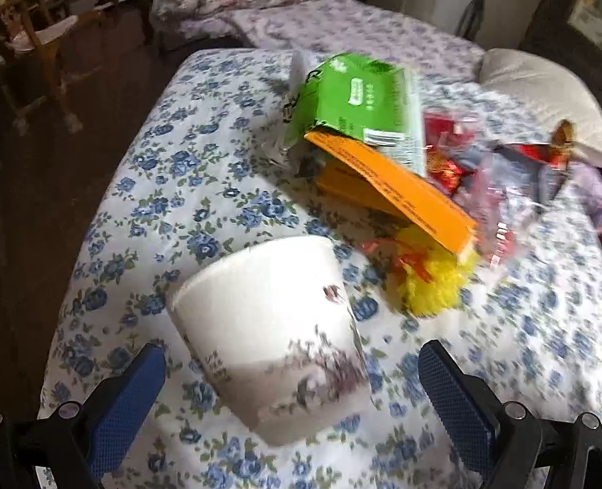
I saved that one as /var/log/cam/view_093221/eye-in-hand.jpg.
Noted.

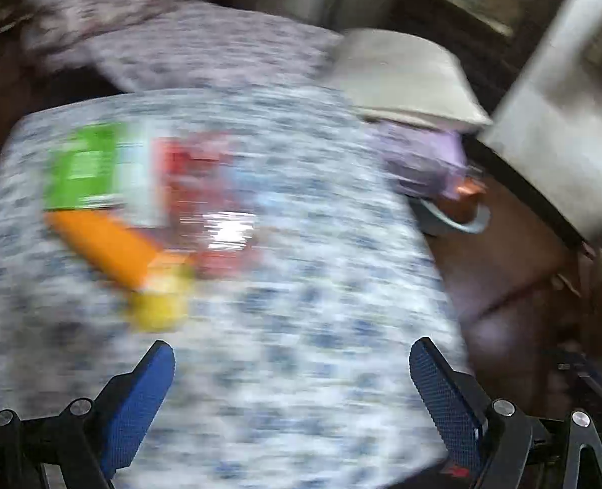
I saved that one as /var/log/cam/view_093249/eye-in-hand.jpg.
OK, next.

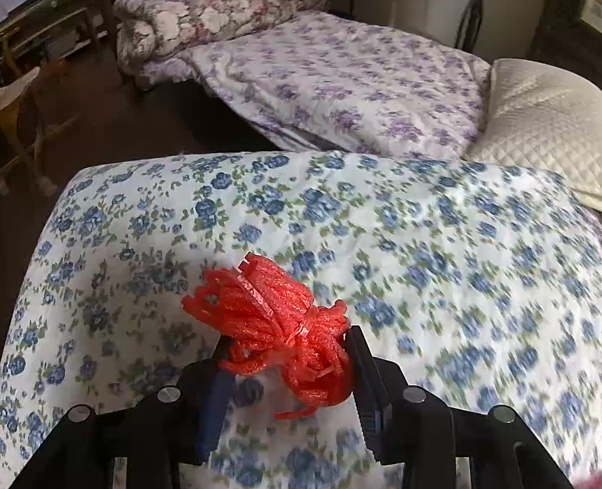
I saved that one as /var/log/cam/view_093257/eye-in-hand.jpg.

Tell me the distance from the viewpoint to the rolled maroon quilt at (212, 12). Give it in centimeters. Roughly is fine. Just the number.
79
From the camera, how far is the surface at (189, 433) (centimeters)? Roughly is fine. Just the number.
6
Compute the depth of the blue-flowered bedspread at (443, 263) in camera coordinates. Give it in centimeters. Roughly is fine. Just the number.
18
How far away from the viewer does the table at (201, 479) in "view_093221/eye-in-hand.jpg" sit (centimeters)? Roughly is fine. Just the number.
12
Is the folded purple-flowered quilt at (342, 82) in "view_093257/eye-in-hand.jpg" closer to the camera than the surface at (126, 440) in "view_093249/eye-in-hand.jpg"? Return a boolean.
False
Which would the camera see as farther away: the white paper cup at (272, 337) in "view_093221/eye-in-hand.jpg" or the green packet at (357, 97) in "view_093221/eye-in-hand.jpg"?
green packet
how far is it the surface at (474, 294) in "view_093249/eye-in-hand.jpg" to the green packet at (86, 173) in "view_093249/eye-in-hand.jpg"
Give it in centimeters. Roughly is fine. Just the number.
113
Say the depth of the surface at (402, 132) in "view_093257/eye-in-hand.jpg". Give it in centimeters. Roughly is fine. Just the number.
48
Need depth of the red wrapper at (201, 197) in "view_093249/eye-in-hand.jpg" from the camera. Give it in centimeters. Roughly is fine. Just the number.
25
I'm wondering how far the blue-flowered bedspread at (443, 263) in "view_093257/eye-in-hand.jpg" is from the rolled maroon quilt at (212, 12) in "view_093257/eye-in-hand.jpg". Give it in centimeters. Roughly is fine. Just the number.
106
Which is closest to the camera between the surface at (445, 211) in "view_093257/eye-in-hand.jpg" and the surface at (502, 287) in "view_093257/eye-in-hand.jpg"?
surface at (502, 287) in "view_093257/eye-in-hand.jpg"
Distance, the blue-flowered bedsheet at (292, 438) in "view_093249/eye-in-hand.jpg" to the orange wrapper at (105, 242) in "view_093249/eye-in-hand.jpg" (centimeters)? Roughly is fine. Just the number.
19
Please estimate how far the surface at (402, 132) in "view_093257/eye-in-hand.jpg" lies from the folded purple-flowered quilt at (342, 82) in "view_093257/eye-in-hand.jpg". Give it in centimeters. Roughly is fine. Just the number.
21
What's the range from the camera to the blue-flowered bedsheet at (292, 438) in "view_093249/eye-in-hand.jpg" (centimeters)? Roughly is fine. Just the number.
19
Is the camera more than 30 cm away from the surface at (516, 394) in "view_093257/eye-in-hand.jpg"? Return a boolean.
False
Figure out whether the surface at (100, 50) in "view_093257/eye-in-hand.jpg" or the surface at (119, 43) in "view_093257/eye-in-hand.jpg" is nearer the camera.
surface at (119, 43) in "view_093257/eye-in-hand.jpg"
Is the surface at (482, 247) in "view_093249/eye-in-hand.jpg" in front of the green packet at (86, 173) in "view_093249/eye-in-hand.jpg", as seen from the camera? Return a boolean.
False
